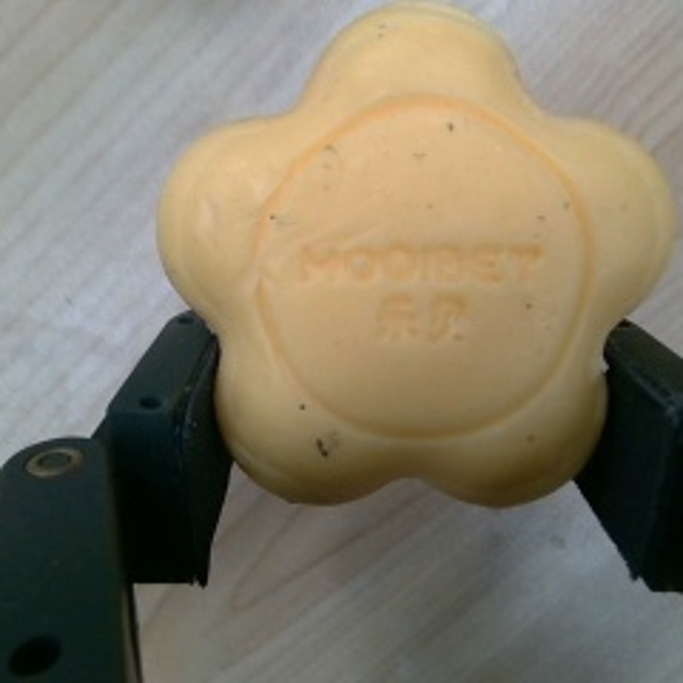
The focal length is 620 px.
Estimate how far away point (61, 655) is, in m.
0.045
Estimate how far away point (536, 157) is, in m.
0.062
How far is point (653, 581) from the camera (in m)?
0.073
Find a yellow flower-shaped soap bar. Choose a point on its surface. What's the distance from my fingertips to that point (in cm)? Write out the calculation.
Where the fingertips would meet: pixel (385, 382), depth ≈ 11.4 cm
Yellow flower-shaped soap bar: pixel (419, 231), depth ≈ 6.2 cm
Ahead = object depth − fingertip depth = 6.2 − 11.4 = -5.2 cm
Right of the fingertips ≈ -0.1 cm
Down from the fingertips ≈ -1.8 cm
Distance = √(ahead² + right² + down²) = √((-5.2)² + (-0.1)² + (-1.8)²) = 5.5 cm
